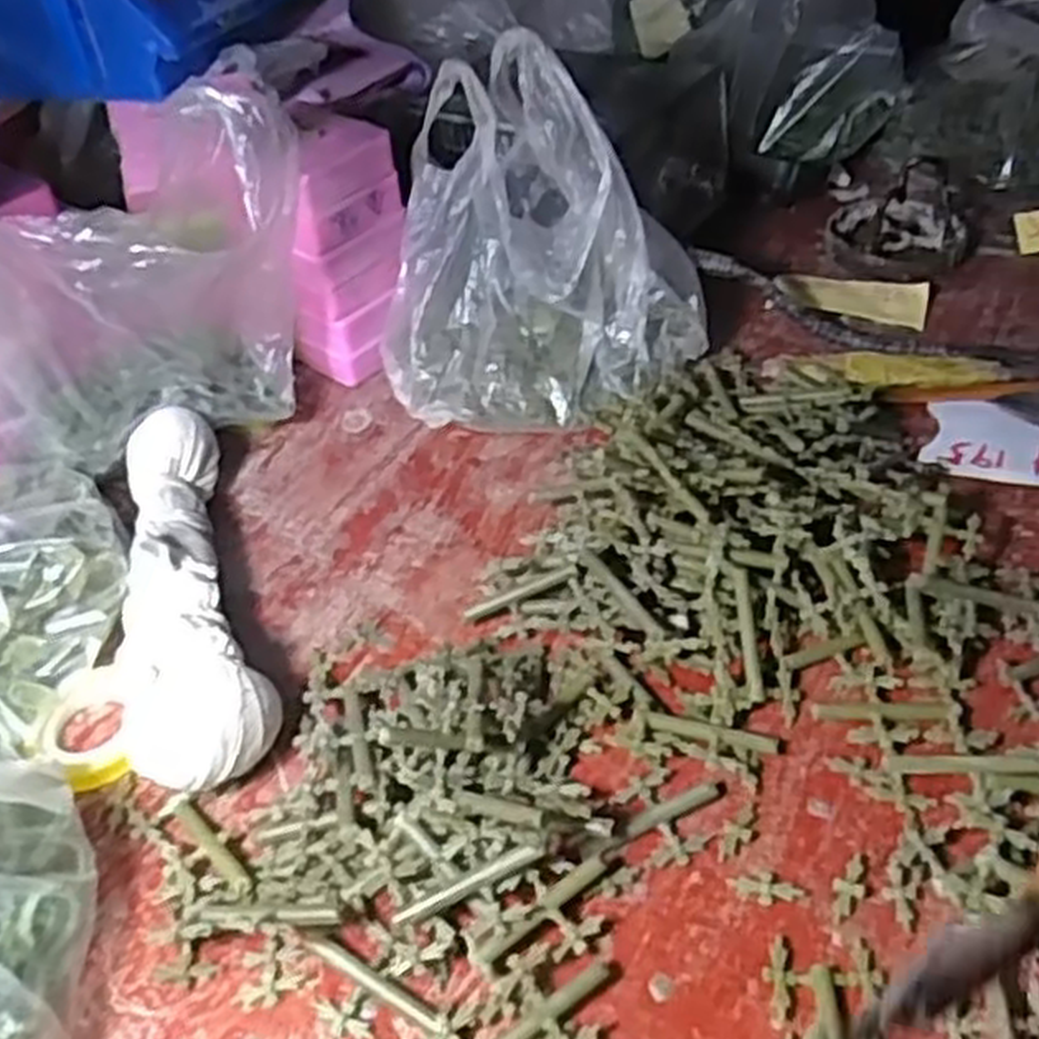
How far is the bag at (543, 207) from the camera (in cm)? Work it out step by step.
Edge pixels: (522, 27), (522, 433)
Physical size ≈ 17.4 cm
Size in pixels = 433 − 27 = 406 px
Focal length ≈ 1040 px
Distance from the camera = focal length × physical size ÷ size in pixels = 1040 × 17.4 ÷ 406 = 44.6 cm
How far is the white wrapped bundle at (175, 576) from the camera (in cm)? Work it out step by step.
Edge pixels: (168, 406), (209, 790)
Physical size ≈ 13.8 cm
Size in pixels = √((209 − 168)² + (790 − 406)²) = 386 px
Distance from the camera = focal length × physical size ÷ size in pixels = 1040 × 13.8 ÷ 386 = 37.2 cm
